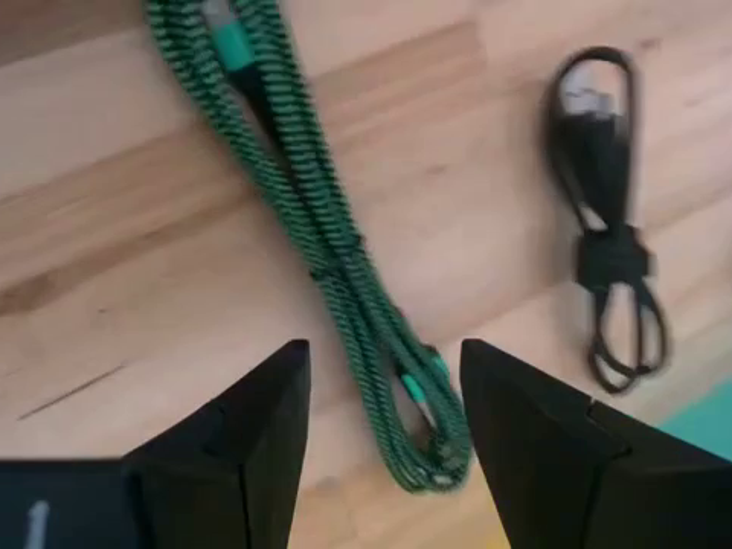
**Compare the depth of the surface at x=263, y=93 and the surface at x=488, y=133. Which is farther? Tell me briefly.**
The surface at x=488, y=133 is further away.

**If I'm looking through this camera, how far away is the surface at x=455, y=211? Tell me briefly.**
Looks like 15.7 cm.

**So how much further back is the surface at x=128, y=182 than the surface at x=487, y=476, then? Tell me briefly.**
It's 2.8 cm deeper.

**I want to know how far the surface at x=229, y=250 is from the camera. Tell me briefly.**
Roughly 13.4 cm from the viewpoint.

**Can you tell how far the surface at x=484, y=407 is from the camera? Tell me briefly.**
Approximately 9.3 cm.

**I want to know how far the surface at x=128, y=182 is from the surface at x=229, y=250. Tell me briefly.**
3.1 cm or so.

